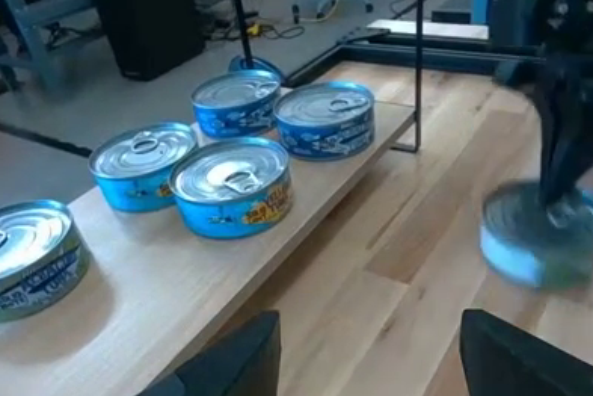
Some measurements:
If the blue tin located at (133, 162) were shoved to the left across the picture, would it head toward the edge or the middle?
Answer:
the edge
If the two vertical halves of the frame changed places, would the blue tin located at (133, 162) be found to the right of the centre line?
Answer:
yes
